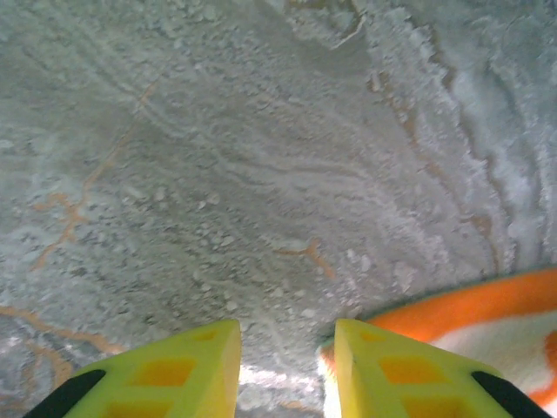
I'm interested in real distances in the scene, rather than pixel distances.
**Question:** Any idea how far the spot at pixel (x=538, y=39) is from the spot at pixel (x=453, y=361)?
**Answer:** 0.108 m

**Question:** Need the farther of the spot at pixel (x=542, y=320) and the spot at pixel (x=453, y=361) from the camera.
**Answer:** the spot at pixel (x=542, y=320)

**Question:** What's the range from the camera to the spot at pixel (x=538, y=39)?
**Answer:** 0.111 m

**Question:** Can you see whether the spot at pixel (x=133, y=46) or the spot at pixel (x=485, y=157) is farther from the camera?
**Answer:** the spot at pixel (x=485, y=157)

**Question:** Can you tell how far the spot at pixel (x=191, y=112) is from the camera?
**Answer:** 0.088 m

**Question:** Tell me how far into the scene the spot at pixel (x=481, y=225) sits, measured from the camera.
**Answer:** 0.119 m

